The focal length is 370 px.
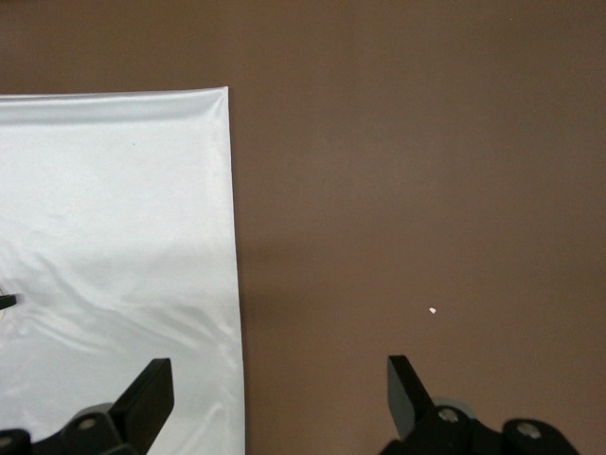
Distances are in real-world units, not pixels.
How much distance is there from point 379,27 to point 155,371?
570 mm

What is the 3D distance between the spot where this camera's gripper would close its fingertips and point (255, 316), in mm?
424

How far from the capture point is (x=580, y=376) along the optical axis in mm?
578

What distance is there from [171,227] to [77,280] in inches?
6.81

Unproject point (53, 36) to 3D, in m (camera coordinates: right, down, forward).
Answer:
(-0.381, -0.292, 0.550)

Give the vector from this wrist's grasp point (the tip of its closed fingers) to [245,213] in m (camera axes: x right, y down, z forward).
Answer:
(-0.081, -0.083, 0.402)

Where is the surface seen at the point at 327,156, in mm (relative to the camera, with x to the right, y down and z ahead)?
(33, -110, 560)

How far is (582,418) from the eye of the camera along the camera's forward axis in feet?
1.91

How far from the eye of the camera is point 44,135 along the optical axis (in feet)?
1.82

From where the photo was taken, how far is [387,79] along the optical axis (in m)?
0.55

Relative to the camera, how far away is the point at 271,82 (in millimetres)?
553

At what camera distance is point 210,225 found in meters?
0.57

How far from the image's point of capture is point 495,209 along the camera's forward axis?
563 mm

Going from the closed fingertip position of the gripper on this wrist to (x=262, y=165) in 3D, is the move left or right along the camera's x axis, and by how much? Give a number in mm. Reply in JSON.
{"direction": "left", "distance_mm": 54}

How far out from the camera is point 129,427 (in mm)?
113

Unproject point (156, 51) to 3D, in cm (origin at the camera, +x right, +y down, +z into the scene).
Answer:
(-22.5, -26.9, 55.1)

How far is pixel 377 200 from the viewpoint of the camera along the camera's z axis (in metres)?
0.56

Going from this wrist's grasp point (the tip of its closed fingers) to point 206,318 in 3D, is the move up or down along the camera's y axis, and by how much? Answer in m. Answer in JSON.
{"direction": "down", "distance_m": 0.081}

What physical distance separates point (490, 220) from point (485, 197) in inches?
1.43

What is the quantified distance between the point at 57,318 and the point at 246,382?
31.6cm

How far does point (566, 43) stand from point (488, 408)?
577 mm

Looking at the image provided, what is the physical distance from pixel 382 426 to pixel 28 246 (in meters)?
0.63
